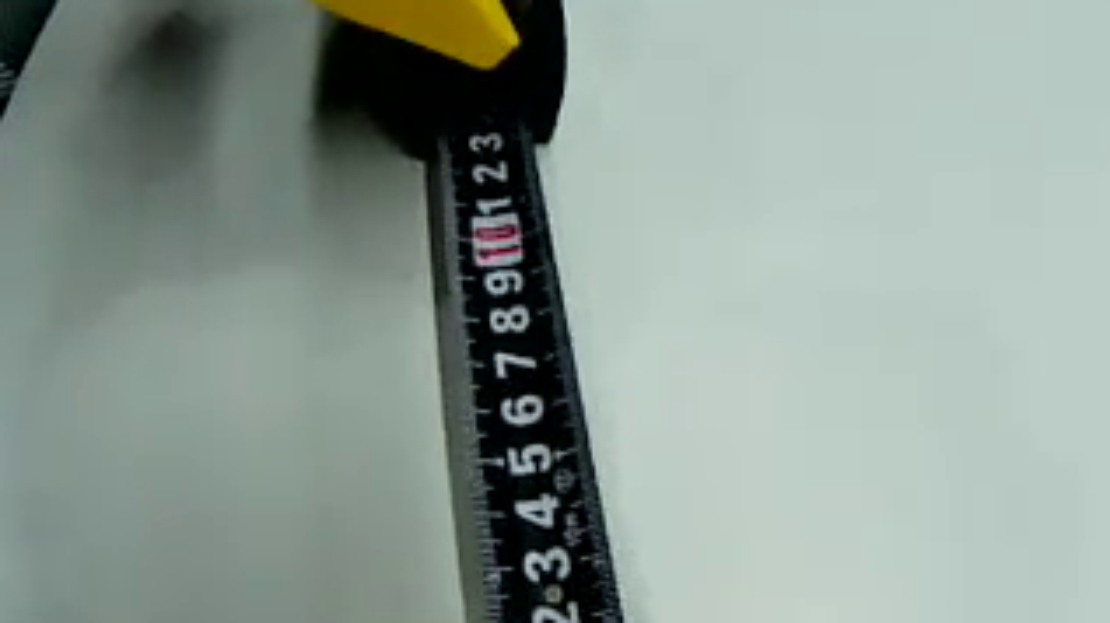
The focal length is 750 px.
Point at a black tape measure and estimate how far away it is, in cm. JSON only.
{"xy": [530, 509], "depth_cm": 13.0}
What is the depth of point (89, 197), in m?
0.185
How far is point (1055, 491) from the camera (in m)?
0.143
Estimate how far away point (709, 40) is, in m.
0.209
